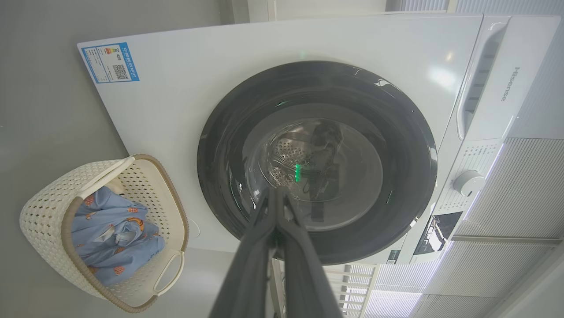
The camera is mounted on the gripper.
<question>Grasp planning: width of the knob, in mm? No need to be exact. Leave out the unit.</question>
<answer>50</answer>
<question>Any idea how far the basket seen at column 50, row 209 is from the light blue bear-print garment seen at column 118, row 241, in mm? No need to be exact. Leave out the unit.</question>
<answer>148</answer>
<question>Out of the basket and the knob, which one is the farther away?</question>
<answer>knob</answer>
